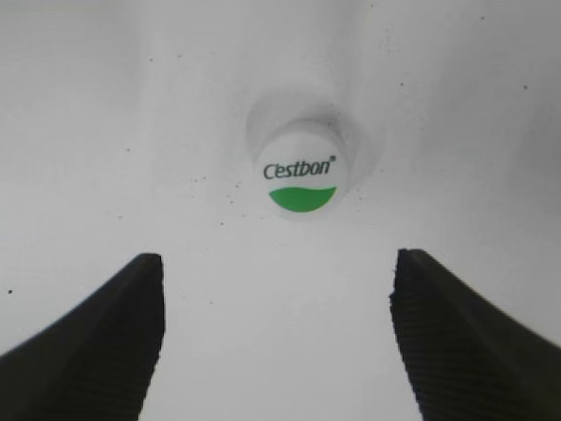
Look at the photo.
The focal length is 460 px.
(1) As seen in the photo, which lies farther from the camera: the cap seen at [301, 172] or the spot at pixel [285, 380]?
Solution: The spot at pixel [285, 380]
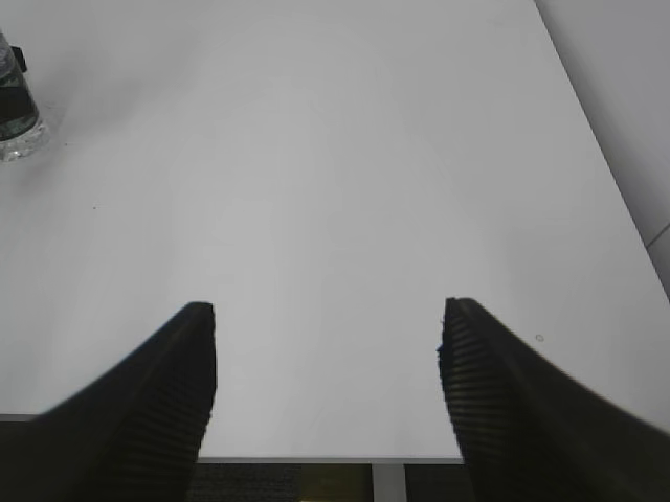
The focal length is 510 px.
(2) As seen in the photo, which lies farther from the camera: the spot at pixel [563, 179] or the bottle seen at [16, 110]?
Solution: The spot at pixel [563, 179]
